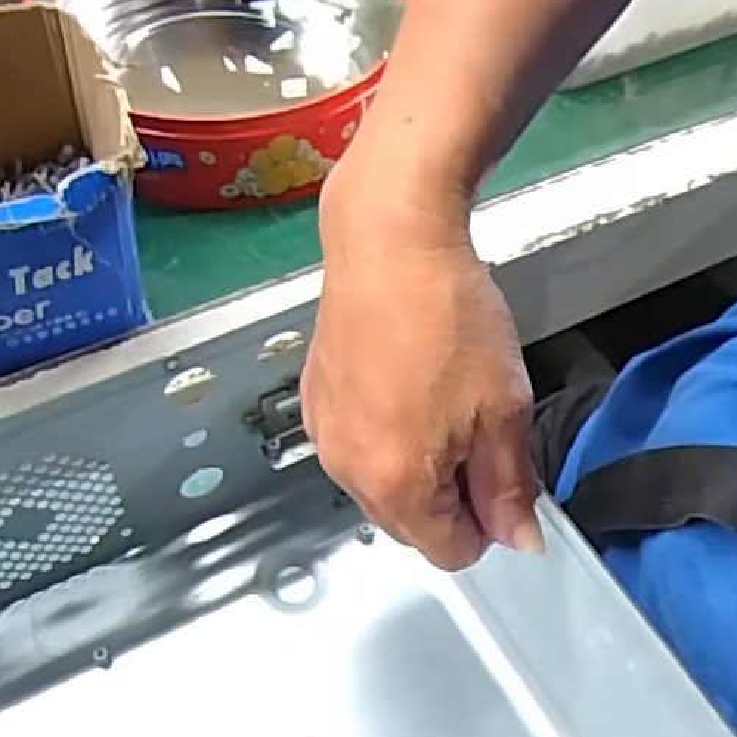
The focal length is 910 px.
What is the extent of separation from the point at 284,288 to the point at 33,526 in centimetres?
21.1

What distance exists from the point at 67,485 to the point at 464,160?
0.194 metres

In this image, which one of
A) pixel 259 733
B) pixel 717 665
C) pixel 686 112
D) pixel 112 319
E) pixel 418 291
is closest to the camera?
pixel 418 291

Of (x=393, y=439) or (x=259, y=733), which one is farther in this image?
(x=259, y=733)

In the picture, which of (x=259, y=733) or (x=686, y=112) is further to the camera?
(x=686, y=112)

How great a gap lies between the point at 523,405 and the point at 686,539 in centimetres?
8.5

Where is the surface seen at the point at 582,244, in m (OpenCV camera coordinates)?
(0.130, -0.075, 0.568)

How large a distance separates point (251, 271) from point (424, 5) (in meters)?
0.264

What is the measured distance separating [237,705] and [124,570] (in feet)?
0.260

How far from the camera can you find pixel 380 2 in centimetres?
70.5

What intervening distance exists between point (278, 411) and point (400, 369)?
13.6cm

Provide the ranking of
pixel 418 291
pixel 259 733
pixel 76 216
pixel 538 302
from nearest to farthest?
pixel 418 291, pixel 259 733, pixel 76 216, pixel 538 302

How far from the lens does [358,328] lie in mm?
260

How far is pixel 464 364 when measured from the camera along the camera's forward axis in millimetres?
255

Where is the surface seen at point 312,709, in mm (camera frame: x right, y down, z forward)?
(-22, 136, 354)

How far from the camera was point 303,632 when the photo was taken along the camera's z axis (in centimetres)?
37.2

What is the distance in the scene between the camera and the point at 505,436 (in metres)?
0.266

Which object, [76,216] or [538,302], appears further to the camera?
[538,302]

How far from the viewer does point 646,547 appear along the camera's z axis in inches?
12.50

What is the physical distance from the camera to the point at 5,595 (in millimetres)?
368

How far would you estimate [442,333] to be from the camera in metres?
0.253

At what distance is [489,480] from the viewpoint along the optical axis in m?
0.274

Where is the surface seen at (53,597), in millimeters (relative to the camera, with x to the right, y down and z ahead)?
(-134, 98, 377)
